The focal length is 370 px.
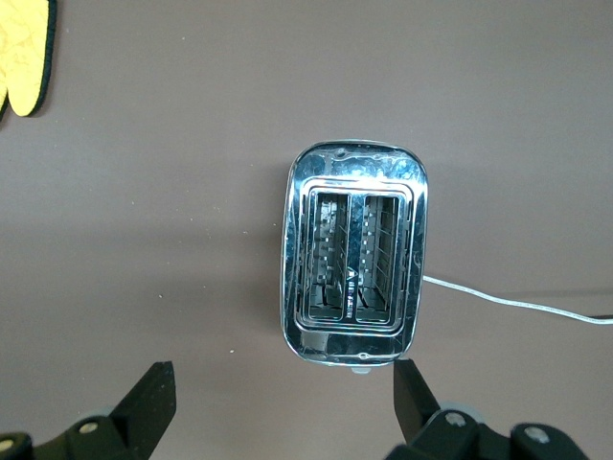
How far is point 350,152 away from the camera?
388 millimetres

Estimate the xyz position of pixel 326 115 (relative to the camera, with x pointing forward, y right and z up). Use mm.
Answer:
(562, 26, 176)

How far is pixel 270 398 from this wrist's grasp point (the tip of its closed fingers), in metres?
0.499

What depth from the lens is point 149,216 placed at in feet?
1.910

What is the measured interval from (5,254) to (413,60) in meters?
0.711

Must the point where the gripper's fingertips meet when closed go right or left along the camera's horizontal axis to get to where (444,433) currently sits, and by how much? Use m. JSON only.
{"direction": "right", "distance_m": 0.047}

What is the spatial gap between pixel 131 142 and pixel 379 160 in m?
0.399

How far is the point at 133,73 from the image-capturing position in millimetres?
561

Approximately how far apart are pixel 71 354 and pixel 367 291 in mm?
503

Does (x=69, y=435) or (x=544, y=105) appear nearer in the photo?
(x=69, y=435)

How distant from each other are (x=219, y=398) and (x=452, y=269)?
43.3cm

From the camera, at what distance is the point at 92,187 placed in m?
0.579

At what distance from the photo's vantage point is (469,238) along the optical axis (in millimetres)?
578

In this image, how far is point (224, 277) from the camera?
1.935ft

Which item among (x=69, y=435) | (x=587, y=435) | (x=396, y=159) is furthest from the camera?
(x=587, y=435)

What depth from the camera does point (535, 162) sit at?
0.565 meters

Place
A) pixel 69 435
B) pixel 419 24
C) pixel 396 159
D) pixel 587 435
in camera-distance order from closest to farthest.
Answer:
pixel 69 435
pixel 396 159
pixel 419 24
pixel 587 435

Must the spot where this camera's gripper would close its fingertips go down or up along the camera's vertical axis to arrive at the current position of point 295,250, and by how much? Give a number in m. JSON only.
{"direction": "up", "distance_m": 0.039}

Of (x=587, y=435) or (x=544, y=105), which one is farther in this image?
(x=587, y=435)

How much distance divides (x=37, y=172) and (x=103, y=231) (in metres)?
0.137

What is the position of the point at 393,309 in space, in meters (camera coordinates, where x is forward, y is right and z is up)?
(0.417, 0.095, -0.087)

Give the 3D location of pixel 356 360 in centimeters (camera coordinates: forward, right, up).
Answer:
(41.6, 5.4, -14.5)

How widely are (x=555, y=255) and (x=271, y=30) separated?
559 millimetres

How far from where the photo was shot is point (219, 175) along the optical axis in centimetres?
57.4

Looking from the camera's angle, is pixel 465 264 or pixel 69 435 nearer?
pixel 69 435

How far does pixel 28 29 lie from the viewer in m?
0.537

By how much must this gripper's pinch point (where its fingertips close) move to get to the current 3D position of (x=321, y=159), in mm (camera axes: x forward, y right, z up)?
(225, 24, 135)
